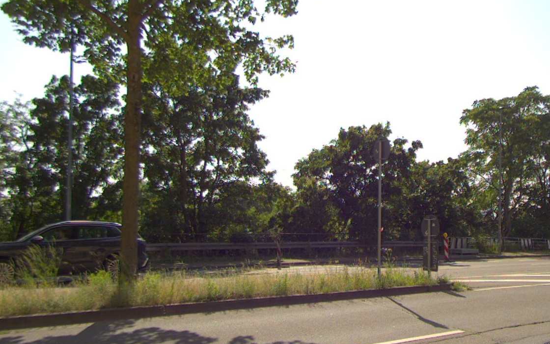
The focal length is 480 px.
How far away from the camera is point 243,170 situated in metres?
29.2

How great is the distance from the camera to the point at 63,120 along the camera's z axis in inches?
834

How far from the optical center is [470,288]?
997 centimetres

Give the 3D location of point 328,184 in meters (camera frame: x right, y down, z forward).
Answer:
(3.14, 0.66, 27.89)

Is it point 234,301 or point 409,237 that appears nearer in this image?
point 234,301

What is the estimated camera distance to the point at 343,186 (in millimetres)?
28499

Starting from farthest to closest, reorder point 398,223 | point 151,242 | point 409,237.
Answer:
point 398,223
point 409,237
point 151,242

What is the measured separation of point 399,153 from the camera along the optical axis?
92.8 ft

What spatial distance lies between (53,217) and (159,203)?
20.4ft

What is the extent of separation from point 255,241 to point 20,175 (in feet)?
33.5

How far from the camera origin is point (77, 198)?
72.4ft

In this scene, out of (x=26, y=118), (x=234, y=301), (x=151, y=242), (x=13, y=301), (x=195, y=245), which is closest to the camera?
(x=13, y=301)

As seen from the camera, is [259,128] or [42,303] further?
[259,128]

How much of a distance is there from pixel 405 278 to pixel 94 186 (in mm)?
17709

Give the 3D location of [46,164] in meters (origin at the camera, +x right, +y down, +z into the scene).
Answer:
(-8.98, -0.22, 20.83)

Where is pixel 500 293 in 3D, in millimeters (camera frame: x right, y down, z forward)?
(4542, 2316, 9080)

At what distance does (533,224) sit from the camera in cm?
3898

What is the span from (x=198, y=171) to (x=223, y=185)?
3.10 m

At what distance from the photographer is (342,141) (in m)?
29.4

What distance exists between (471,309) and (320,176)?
2387 centimetres

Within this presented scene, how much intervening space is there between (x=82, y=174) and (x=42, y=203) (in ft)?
11.0

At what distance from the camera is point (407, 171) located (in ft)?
94.9

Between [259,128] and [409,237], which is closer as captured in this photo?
[259,128]
